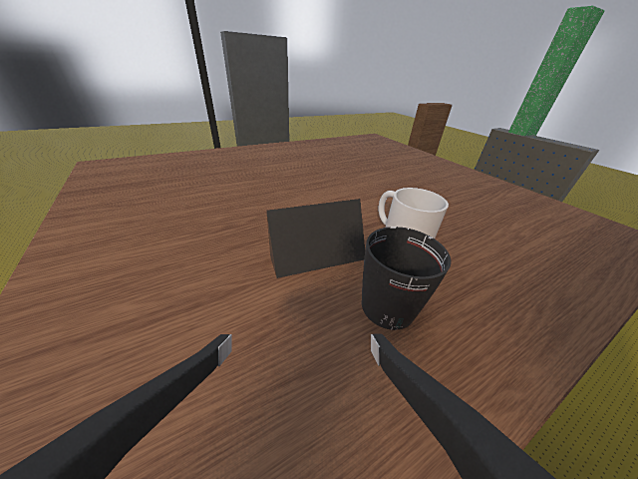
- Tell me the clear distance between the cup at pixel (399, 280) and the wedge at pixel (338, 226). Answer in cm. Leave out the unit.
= 5.4
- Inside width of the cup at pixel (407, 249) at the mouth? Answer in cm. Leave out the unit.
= 7.7
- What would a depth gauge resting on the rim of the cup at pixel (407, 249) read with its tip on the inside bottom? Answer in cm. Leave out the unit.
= 8.9
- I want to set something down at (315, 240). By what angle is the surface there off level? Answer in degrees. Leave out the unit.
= 60
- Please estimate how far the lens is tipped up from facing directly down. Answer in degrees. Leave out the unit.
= 54
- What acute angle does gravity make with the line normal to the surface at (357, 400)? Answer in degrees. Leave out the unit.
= 0
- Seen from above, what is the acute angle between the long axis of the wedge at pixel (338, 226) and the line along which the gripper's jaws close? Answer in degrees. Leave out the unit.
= 19
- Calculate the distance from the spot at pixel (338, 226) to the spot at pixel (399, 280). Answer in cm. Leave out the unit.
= 14.8
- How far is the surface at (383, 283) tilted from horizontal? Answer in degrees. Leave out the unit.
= 85
